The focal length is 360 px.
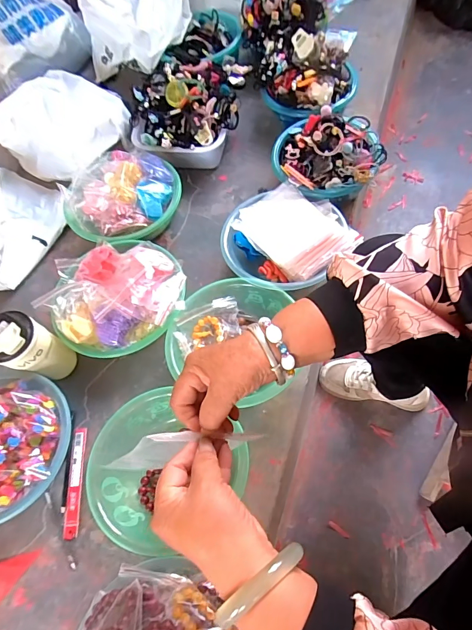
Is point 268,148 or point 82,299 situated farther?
point 268,148

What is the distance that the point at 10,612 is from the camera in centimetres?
53.5

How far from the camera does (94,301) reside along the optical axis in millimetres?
660

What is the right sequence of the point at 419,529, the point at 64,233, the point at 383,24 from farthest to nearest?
1. the point at 383,24
2. the point at 64,233
3. the point at 419,529

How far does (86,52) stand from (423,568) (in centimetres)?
155.2

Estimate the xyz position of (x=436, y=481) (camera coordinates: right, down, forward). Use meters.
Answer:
(0.406, 0.338, 0.620)

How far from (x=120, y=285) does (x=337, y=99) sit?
62.9 centimetres

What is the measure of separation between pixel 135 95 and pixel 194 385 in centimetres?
83.2

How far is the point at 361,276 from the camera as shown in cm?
30.6

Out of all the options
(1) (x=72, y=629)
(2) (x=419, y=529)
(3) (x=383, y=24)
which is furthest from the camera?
(3) (x=383, y=24)

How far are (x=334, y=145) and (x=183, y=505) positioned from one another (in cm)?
68.8

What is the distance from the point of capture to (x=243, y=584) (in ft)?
0.715

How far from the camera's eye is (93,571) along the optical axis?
1.773 feet

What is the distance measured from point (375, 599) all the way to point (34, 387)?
0.715 meters

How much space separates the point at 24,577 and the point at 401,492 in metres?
0.673

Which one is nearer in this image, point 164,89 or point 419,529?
point 419,529

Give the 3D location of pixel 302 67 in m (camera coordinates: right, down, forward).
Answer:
(0.163, -0.538, 0.860)

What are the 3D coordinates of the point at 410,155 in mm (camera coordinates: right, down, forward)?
(548, -477, 1094)

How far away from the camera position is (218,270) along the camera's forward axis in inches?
31.38

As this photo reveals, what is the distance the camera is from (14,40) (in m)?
1.108

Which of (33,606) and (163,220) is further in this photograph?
(163,220)

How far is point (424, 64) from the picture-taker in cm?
128.0

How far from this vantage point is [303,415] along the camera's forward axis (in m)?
0.761
